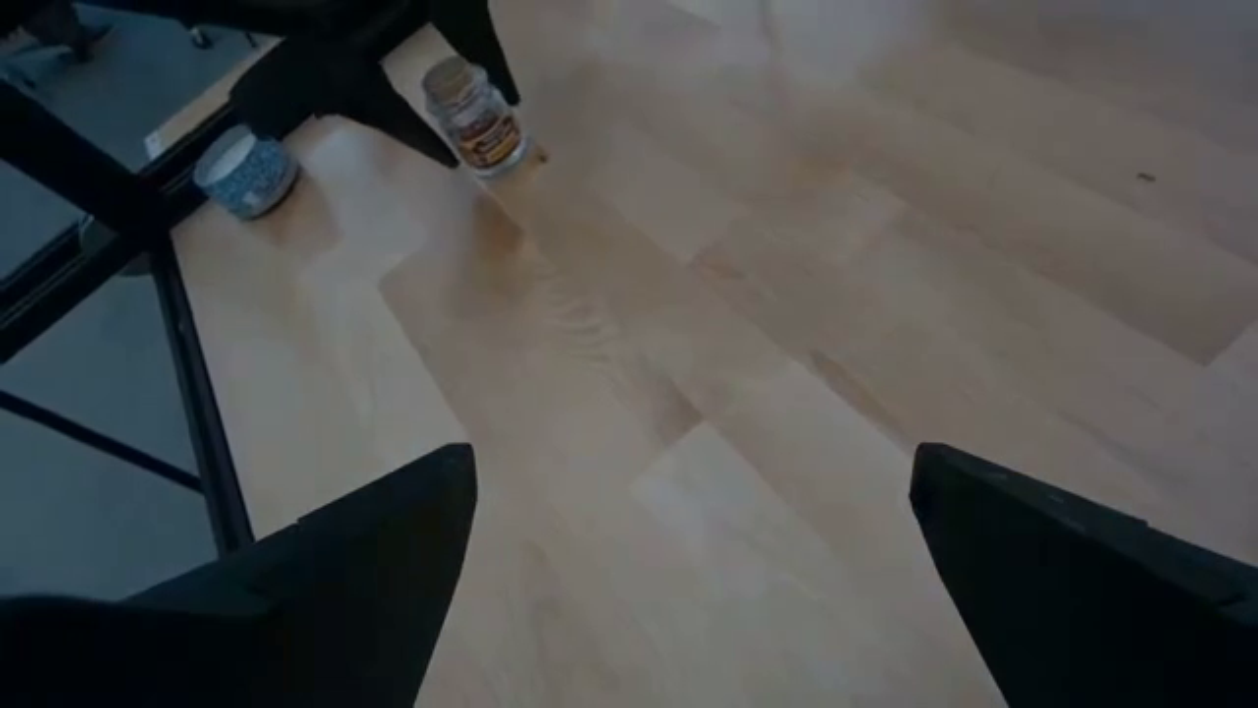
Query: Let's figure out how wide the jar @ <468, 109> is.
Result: 3.7 centimeters.
